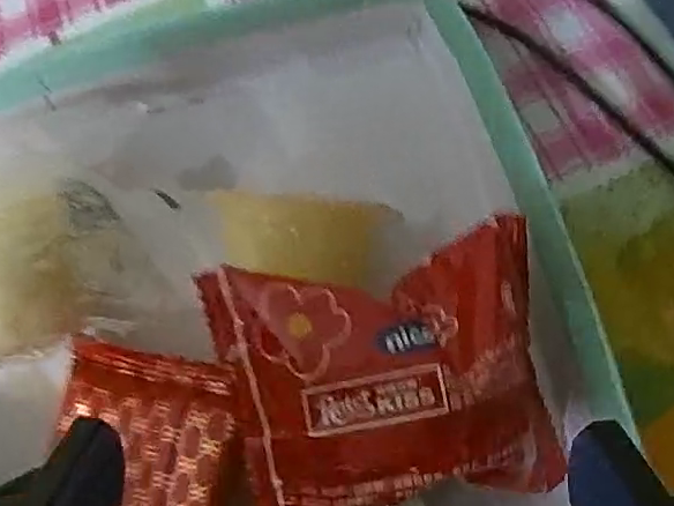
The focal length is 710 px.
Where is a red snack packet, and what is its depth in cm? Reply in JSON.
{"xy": [368, 397], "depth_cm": 13.6}
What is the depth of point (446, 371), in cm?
13.5
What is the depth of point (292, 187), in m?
0.205
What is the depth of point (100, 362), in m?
0.174
